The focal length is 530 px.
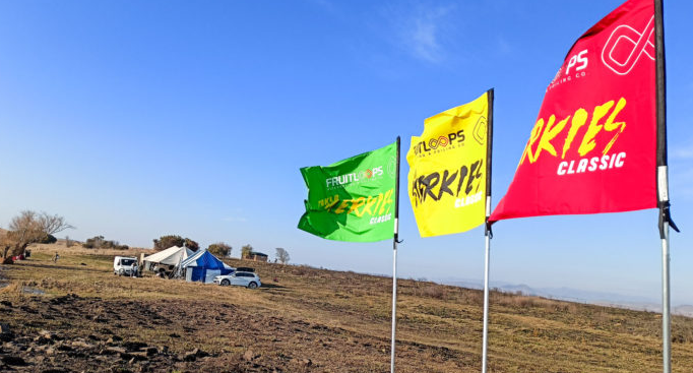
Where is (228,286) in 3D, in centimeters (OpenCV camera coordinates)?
(-807, 678, 3572)

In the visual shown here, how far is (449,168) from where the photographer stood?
7301 millimetres

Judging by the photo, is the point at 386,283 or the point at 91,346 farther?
the point at 386,283

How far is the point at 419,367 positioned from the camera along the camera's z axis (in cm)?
1191

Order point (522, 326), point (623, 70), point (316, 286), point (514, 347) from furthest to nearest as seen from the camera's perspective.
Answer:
point (316, 286) > point (522, 326) > point (514, 347) > point (623, 70)

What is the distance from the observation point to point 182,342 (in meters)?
11.8

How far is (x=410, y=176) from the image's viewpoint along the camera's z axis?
819cm

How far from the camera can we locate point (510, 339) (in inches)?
827

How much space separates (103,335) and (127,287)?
1615cm

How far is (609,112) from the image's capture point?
4.82 meters

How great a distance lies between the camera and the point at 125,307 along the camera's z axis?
16.8 m

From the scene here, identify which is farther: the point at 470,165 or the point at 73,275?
the point at 73,275

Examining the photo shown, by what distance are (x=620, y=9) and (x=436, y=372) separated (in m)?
8.73

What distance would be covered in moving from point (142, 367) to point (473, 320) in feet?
71.3

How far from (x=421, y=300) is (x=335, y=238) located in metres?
28.9

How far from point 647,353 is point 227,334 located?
1698cm

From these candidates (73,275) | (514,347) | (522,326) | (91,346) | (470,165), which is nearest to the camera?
(470,165)

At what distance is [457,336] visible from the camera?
20.7 meters

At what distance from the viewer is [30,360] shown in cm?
810

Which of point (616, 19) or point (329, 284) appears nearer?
point (616, 19)

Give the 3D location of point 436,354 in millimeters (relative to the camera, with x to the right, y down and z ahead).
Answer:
(2406, 4506, 14340)

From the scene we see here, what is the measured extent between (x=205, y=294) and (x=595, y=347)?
18.0m

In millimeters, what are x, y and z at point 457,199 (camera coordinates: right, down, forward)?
(1464, 175, 7037)
